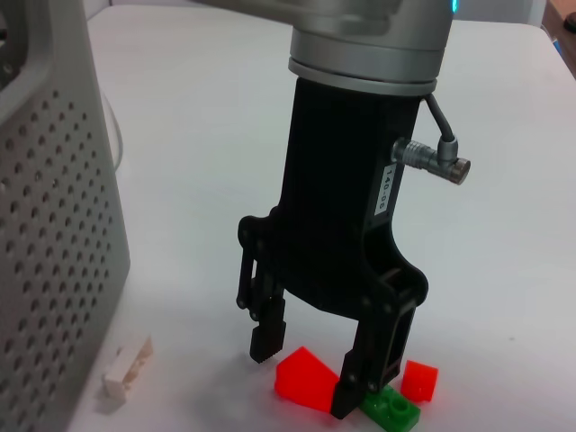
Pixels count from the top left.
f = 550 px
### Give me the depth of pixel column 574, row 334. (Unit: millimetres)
311

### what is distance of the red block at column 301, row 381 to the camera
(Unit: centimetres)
27.0

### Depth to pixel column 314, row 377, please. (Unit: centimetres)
27.0

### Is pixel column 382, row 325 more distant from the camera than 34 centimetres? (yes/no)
No

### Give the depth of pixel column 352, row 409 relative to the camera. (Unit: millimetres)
254

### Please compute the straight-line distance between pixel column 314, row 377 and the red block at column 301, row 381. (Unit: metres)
0.006

